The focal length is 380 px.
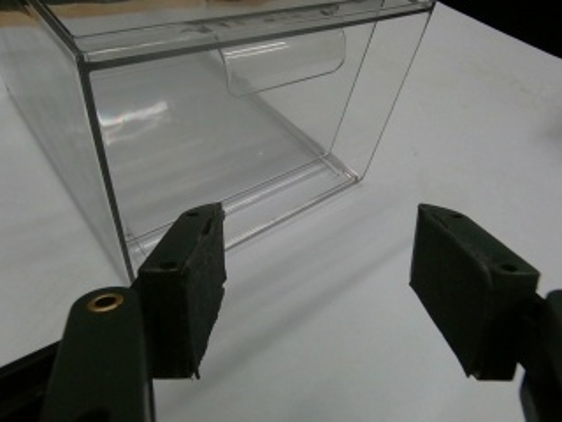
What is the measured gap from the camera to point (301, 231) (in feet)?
0.705

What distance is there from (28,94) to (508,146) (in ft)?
1.108

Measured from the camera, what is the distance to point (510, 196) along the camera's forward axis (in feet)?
0.881

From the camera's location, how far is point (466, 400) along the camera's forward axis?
16.4cm

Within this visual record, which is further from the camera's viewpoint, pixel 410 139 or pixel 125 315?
pixel 410 139

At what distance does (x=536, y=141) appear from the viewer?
1.076ft

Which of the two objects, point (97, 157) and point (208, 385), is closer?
point (97, 157)

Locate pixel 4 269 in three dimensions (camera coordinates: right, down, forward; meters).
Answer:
(-0.124, 0.026, 0.170)

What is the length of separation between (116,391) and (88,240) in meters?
0.157

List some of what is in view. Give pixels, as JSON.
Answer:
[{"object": "clear box", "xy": [201, 115]}]

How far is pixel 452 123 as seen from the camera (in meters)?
0.325

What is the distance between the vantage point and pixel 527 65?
1.466ft

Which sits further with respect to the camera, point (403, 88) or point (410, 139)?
point (403, 88)

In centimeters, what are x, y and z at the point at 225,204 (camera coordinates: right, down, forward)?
(-3.2, -0.3, 21.9)

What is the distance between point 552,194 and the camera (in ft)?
0.913

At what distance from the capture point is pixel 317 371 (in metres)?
0.162

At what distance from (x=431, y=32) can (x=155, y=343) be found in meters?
0.513

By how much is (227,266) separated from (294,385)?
0.065m
